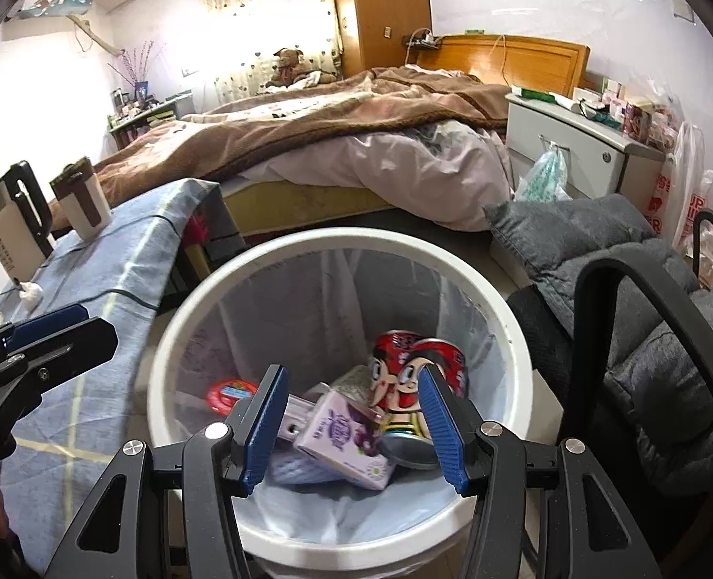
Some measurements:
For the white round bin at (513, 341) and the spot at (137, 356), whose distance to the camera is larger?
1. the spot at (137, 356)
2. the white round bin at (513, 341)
1.
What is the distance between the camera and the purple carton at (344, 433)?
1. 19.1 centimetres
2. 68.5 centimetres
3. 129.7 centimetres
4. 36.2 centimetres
1.
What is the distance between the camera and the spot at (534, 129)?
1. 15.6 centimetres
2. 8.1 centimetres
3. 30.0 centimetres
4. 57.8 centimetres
4.
